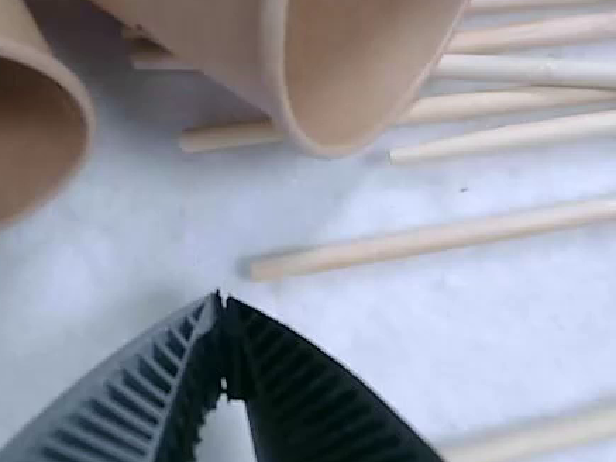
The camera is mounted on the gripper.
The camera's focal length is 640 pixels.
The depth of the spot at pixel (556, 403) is 14.0 centimetres.
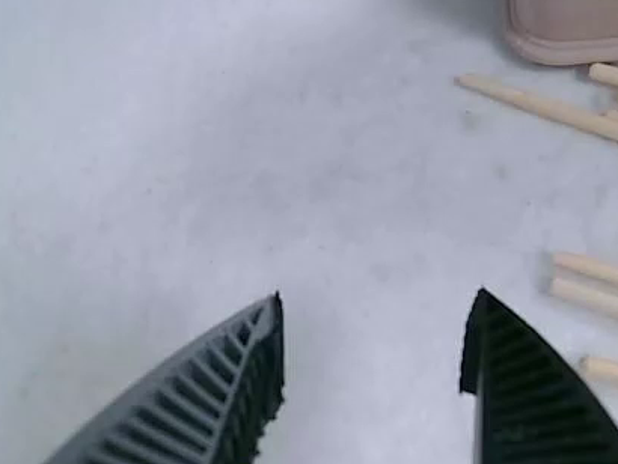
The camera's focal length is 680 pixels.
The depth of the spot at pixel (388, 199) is 21.2 centimetres.
